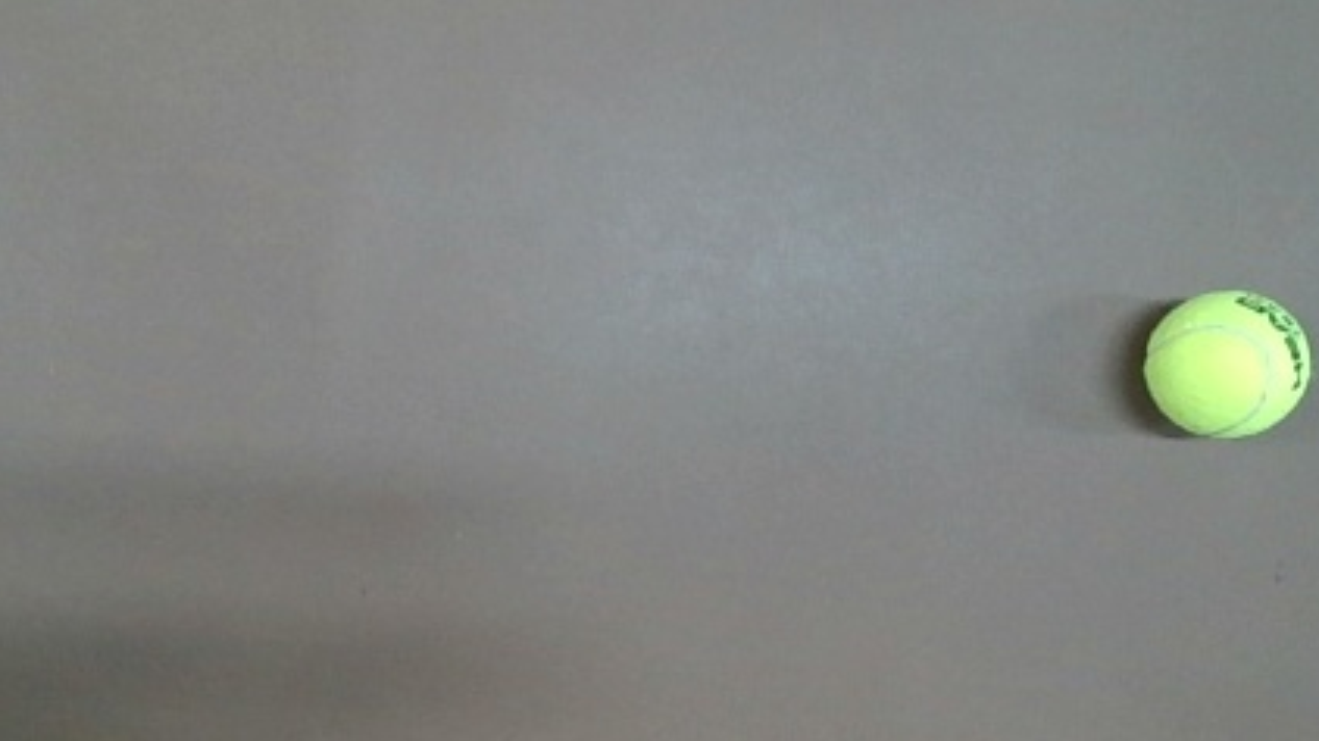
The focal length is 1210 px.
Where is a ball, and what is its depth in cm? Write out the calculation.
Position in the image: (1223, 354)
Endpoints: (1228, 292), (1228, 436)
Apparent span = 436 - 292 = 144 px
Actual span ≈ 6.4 cm
Depth = focal length * actual span / apparent span = 1210 * 6.4 / 144 = 53.8 cm
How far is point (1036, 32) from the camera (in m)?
0.555
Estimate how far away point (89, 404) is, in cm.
57.4
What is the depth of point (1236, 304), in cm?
52.9
